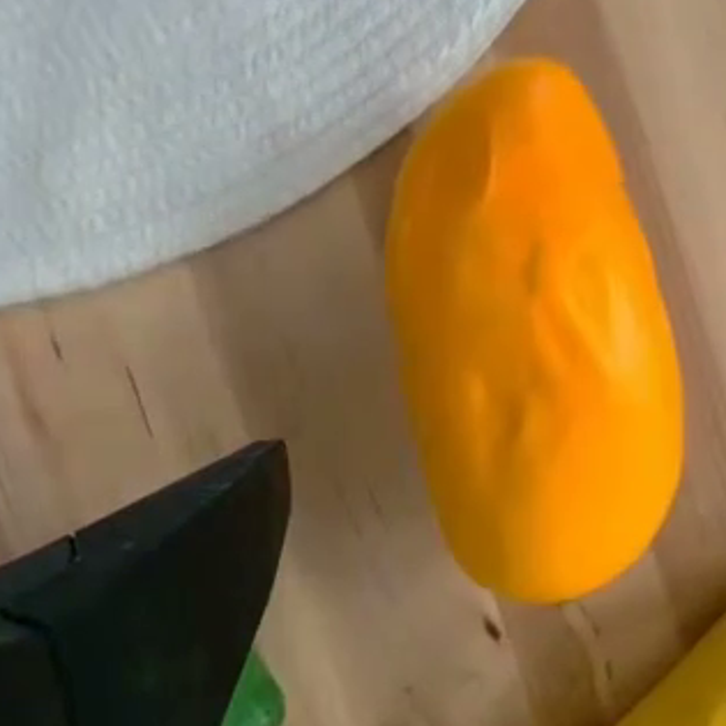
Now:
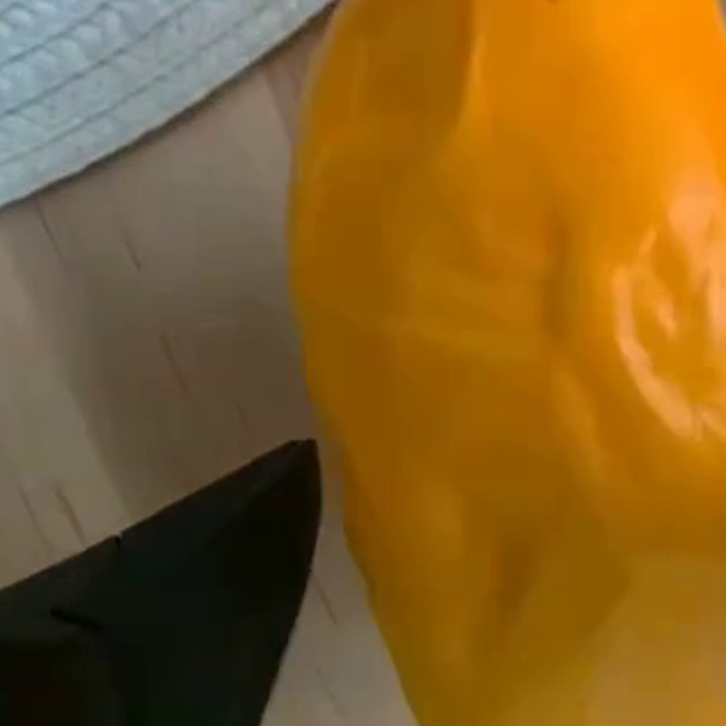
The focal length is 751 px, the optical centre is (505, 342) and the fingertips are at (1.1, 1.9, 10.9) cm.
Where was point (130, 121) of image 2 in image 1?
[273, 204]
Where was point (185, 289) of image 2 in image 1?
[300, 307]
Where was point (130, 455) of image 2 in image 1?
[258, 413]
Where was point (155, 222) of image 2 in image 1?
[283, 266]
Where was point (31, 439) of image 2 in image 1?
[196, 401]
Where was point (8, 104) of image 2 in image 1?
[203, 196]
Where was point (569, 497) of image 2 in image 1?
[539, 379]
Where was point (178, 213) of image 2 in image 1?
[297, 260]
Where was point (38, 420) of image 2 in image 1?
[202, 389]
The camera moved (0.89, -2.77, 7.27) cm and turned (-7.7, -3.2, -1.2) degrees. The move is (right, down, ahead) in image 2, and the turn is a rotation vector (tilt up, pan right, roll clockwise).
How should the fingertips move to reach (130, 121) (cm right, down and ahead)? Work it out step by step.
Match in image 1: (273, 204)
Lens distortion: small
Without the rotation = (273, 204) rotated by (7.7, 3.2, 1.2) degrees = (315, 95)
Disparity in x = 315 - 130 = 185 px
Pixels from centre = 315 - 505 = -190 px
Depth = (focal length * move right - pixels from centre * move ahead) / disparity = (751 * 0.89 - (-190) * 7.27) / 185 = (668.39 - (-1381.3)) / 185 = 2049.69 / 185 = 11.1 cm
Right of the camera = (x - centre x) * depth / focal length = (130 - 505) * 11.1 / 751 = -5.5 cm
Down from the camera = (y - centre y) * depth / focal length = (121 - 342) * 11.1 / 751 = -3.3 cm
Offset = (right, down, depth) - fingertips = (-5.5, -3.3, 11.1) - (1.1, 1.9, 10.9) = (-6.6, -5.2, 0.2) cm
Between the fingers? no
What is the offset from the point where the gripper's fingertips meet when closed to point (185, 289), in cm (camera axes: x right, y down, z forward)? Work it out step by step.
Match in image 1: (300, 307)
Lens distortion: small
Without the rotation = (300, 307) rotated by (7.7, 3.2, 1.2) degrees = (343, 202)
Disparity in x = 343 - 185 = 158 px
Pixels from centre = 343 - 505 = -162 px
Depth = (focal length * move right - pixels from centre * move ahead) / disparity = (751 * 0.89 - (-162) * 7.27) / 158 = (668.39 - (-1177.74)) / 158 = 1846.13 / 158 = 11.7 cm
Right of the camera = (x - centre x) * depth / focal length = (185 - 505) * 11.7 / 751 = -5.0 cm
Down from the camera = (y - centre y) * depth / focal length = (289 - 342) * 11.7 / 751 = -0.8 cm
Offset = (right, down, depth) - fingertips = (-5.0, -0.8, 11.7) - (1.1, 1.9, 10.9) = (-6.1, -2.7, 0.8) cm
Between the fingers? no
